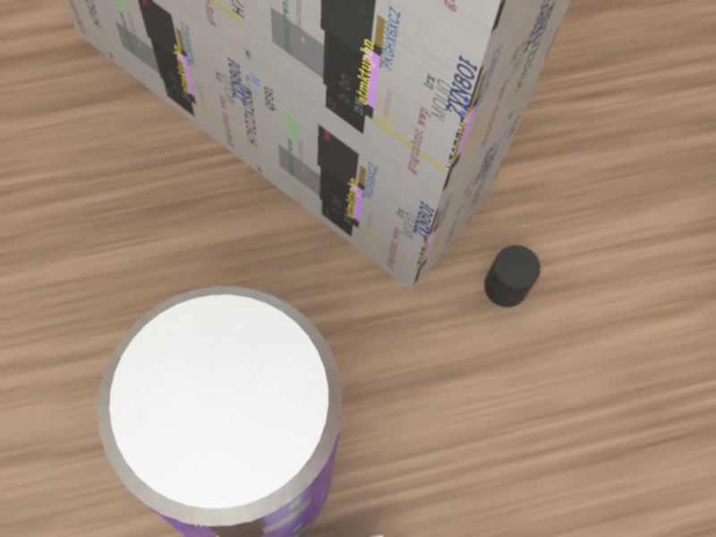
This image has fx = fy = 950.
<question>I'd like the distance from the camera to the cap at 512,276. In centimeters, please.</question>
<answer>37.7</answer>
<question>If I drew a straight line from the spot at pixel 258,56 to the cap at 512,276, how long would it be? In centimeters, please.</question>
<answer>13.2</answer>
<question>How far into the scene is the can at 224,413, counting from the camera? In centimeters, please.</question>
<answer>25.3</answer>
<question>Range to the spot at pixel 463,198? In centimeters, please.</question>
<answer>35.3</answer>
